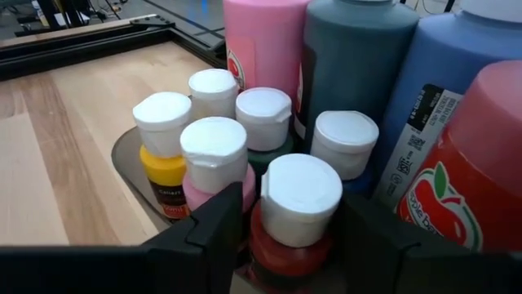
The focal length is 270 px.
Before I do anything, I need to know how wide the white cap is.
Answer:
2.7 centimetres
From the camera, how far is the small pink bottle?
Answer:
9.5 centimetres
